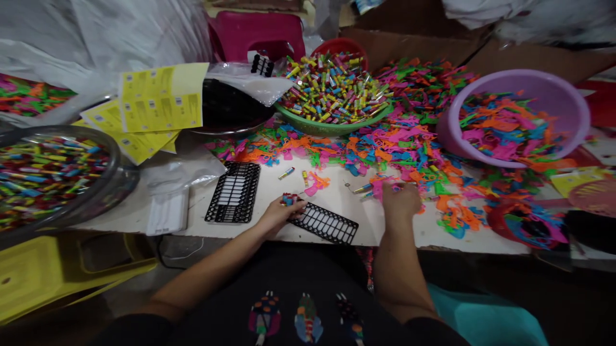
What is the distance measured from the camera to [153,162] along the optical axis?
17.53 inches

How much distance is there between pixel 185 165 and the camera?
431 mm

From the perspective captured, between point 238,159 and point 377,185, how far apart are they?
412 millimetres

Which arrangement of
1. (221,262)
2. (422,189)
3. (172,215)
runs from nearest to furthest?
(221,262) → (172,215) → (422,189)

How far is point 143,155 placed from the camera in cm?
40.8

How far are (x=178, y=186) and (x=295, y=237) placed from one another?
0.336 metres

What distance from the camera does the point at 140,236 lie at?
858 mm

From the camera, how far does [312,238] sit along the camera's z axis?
0.375 metres

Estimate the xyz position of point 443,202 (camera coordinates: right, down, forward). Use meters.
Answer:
(0.415, 0.112, 0.445)

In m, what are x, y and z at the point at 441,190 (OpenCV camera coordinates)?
(0.424, 0.071, 0.460)

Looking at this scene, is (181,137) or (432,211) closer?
(432,211)

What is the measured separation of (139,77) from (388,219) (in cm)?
71.9

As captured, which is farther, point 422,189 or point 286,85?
point 422,189

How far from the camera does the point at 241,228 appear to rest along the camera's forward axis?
0.371 m

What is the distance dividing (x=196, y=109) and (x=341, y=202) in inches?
18.33

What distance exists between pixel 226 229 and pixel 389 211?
37.2 centimetres

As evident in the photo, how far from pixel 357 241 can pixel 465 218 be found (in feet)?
1.062

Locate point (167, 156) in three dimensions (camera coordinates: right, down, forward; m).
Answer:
(-0.400, -0.065, 0.457)

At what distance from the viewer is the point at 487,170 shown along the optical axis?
20.17 inches

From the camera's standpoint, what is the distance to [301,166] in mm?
463

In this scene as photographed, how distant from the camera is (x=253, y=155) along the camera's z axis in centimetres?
45.2

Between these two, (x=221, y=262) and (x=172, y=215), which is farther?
(x=172, y=215)

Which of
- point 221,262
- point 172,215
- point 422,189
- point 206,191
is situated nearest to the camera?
point 221,262
